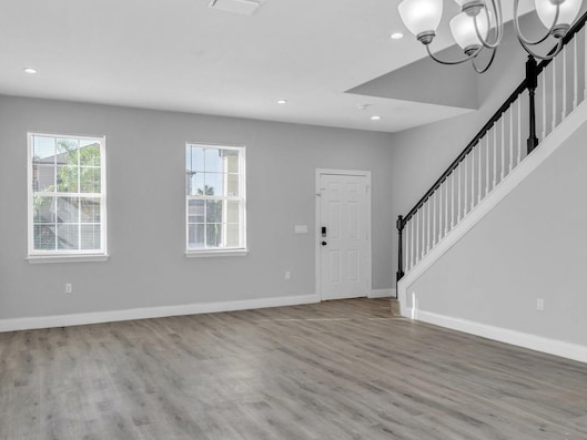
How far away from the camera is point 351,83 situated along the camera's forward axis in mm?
5084

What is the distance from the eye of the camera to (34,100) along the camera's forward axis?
5.57 metres

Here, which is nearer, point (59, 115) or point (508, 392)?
point (508, 392)

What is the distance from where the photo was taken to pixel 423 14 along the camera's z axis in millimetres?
2705

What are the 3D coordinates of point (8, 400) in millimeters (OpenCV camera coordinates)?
(-1983, 1258, 3259)

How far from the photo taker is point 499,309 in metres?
5.02

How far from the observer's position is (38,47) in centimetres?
395

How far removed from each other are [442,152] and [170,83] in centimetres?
400

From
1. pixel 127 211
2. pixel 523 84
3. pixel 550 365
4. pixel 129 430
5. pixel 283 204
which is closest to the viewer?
pixel 129 430

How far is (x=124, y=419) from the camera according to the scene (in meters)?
2.93

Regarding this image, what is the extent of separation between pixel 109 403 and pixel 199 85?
3.31 metres

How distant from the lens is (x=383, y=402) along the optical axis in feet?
10.6

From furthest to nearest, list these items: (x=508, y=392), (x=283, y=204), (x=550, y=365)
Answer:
(x=283, y=204) > (x=550, y=365) > (x=508, y=392)

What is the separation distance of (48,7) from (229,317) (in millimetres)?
4078

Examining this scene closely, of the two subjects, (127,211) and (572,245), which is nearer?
(572,245)

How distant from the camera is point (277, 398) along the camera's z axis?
3304mm

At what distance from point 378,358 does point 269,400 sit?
4.62ft

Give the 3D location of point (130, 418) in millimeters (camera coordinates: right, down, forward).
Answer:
(-1020, 1242, 2949)

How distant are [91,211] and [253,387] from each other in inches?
139

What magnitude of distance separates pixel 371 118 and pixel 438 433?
15.9ft

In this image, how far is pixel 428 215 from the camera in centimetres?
618

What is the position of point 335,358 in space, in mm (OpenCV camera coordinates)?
(378, 1250, 4313)

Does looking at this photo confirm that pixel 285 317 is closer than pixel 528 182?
No
